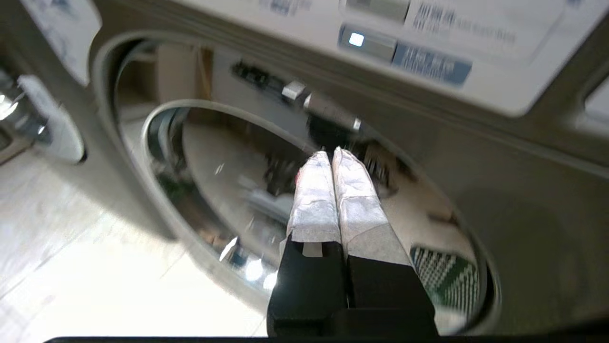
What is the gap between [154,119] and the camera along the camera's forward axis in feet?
1.238

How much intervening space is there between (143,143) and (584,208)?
0.469 metres

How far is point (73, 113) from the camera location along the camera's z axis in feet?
1.815

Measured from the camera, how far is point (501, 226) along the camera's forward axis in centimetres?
20.6

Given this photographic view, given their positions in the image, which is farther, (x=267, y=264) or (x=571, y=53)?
(x=267, y=264)

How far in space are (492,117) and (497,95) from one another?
0.013m

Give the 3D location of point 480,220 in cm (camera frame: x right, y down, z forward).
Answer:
(12.2, 3.4, 21.0)

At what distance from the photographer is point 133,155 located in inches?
19.15

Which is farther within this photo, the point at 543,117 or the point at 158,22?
the point at 158,22

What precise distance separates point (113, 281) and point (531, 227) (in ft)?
3.489

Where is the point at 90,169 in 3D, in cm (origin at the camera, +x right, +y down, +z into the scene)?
(-54.1, -0.5, 76.6)

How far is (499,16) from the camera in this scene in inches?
4.71

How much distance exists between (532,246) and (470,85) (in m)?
0.137

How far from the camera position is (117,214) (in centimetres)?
103.0

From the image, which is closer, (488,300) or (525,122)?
(525,122)

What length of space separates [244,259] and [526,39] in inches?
21.70

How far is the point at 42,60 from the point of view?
45.7 centimetres

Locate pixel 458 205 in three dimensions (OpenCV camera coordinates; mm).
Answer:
(106, 24, 210)

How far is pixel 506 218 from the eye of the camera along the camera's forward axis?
19.8 centimetres

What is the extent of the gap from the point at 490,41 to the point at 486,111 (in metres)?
0.036

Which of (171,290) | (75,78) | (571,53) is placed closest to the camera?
(571,53)

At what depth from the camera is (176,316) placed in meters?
0.865

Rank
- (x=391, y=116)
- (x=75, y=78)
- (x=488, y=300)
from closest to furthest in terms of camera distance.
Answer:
(x=391, y=116)
(x=488, y=300)
(x=75, y=78)
